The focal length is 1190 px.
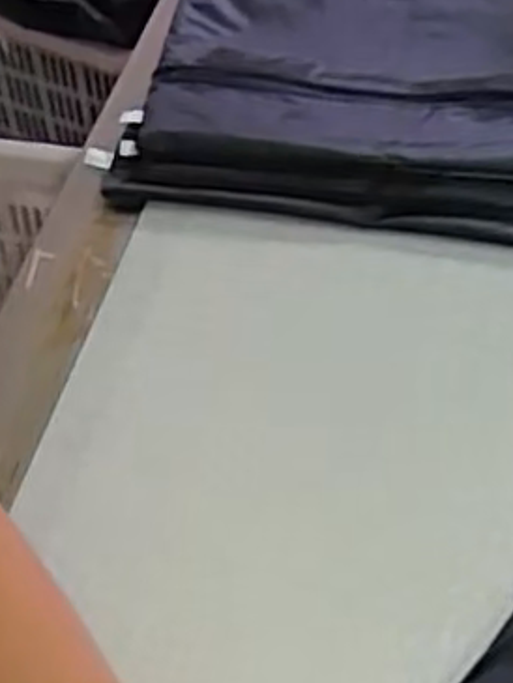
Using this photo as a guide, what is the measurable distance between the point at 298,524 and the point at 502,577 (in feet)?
0.307

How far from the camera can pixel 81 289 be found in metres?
0.623

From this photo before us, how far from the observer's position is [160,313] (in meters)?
0.614

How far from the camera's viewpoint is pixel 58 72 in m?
1.429

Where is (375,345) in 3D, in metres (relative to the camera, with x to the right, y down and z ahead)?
(0.060, 0.001, 0.604)

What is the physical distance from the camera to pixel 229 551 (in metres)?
0.544

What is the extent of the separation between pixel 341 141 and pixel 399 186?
0.045 meters

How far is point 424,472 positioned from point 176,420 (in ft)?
0.396

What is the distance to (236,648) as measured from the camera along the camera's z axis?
0.514m

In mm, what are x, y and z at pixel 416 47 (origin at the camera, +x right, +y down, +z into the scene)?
(100, -183, 726)

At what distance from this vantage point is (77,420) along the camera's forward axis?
22.75 inches

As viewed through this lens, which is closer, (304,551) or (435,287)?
(304,551)

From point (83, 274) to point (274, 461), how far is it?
5.80 inches

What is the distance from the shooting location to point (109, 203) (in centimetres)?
65.7

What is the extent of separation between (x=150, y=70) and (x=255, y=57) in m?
0.064

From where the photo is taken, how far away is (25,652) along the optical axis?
311 mm

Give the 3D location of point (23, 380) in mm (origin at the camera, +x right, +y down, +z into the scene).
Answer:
(-112, 18, 584)

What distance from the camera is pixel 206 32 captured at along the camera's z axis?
2.387 feet

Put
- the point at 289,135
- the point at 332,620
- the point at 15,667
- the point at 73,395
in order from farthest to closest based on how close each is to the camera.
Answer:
the point at 289,135
the point at 73,395
the point at 332,620
the point at 15,667

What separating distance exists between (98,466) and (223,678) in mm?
117

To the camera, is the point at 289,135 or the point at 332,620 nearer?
the point at 332,620

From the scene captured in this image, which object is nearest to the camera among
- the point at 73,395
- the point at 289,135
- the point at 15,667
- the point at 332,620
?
the point at 15,667

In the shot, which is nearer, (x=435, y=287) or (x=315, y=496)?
(x=315, y=496)
